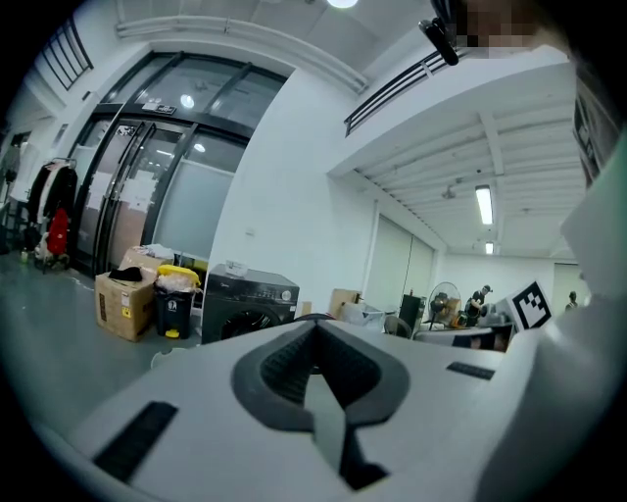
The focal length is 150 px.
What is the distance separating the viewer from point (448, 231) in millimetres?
3271

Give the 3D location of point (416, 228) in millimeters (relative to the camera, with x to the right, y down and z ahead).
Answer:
(2624, -521, 3301)

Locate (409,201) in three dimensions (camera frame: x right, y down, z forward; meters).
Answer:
(1.963, -0.980, 2.628)

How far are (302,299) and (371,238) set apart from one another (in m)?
1.592

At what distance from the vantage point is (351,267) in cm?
233.2

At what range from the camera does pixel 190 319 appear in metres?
1.391

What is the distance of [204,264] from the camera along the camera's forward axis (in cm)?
178.6

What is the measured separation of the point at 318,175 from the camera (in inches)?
78.75

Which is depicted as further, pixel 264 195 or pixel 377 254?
pixel 377 254

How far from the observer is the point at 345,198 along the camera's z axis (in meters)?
2.237

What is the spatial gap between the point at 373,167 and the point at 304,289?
211.0cm

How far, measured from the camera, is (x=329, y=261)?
2.127m

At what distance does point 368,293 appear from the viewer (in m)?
2.728

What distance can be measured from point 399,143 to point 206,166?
2.416 m

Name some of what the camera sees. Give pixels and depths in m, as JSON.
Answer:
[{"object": "machine", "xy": [246, 305], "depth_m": 0.823}]

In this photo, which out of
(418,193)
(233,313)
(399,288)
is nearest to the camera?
(233,313)

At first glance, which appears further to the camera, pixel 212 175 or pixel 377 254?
pixel 377 254

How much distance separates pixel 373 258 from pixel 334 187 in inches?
60.39
